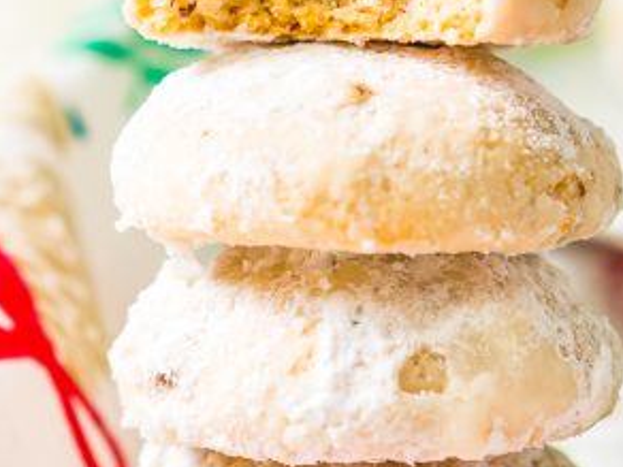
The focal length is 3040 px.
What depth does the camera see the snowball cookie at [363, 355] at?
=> About 26.6 centimetres
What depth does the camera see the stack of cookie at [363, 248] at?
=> About 25.9 centimetres
